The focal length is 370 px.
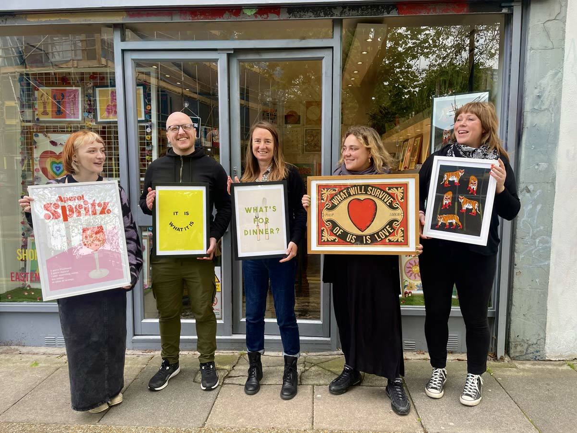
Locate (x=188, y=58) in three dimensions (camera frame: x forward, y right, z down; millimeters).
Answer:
(3488, -930, -1472)

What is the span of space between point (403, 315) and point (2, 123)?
4.49m

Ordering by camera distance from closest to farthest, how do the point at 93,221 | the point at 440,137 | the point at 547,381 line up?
the point at 93,221 < the point at 547,381 < the point at 440,137

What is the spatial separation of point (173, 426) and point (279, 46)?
10.4 feet

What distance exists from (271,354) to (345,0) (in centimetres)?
323

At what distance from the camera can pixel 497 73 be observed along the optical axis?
3478mm

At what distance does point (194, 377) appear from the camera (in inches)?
122

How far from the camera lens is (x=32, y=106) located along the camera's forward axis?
152 inches

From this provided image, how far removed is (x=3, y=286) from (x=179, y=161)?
2.68 metres

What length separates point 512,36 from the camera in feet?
10.7

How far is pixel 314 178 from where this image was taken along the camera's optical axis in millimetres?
2570

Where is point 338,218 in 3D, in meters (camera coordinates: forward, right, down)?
(2.60, 0.34, 0.02)

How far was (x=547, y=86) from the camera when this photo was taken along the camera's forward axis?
3214 millimetres

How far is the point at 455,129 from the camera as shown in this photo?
102 inches

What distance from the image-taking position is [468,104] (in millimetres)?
2509

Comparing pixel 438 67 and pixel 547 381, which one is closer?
pixel 547 381

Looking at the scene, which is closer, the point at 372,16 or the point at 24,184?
the point at 372,16

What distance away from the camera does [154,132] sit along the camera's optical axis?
366 centimetres

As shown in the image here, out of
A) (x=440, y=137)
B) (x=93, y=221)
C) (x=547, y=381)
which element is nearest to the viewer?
(x=93, y=221)

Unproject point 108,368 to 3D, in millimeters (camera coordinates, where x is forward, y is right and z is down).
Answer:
(2573, -1237, 1046)

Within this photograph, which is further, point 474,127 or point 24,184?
point 24,184

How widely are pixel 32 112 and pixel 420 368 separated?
4.53m

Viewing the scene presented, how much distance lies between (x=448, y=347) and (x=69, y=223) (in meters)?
3.37
